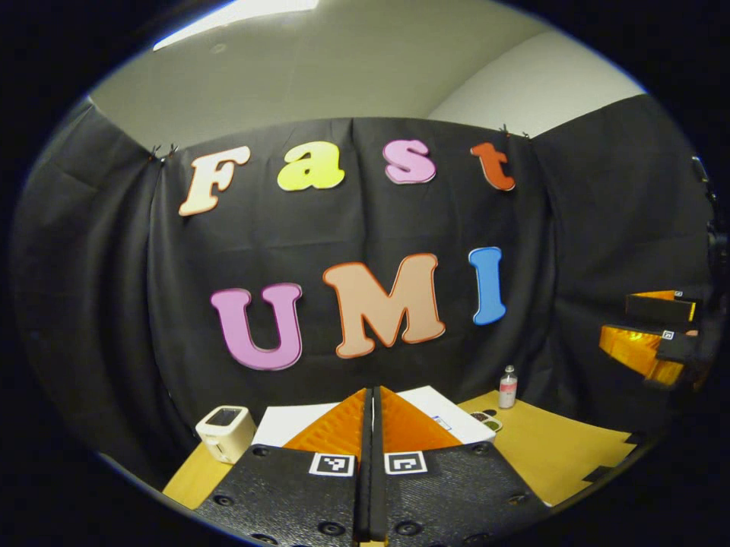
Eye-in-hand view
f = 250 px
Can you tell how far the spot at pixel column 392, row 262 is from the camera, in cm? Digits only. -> 69.9
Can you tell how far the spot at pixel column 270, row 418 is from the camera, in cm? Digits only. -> 38.3
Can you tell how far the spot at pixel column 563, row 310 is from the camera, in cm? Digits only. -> 72.7
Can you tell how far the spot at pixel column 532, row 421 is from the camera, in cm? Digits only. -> 46.0
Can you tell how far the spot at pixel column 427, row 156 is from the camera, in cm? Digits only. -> 80.1
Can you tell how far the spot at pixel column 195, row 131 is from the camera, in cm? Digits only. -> 116.3
